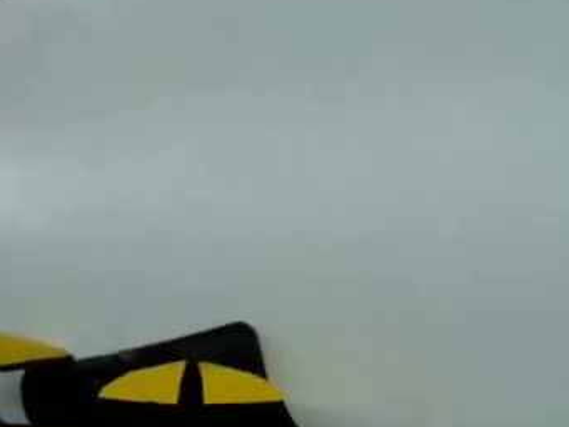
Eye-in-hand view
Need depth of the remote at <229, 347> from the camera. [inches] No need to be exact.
5 in

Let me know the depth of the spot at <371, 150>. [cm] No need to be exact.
15 cm

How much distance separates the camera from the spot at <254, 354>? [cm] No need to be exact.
13 cm

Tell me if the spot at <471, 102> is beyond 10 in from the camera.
no

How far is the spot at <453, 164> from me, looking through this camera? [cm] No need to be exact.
14 cm

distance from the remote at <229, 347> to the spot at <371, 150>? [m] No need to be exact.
0.10 m

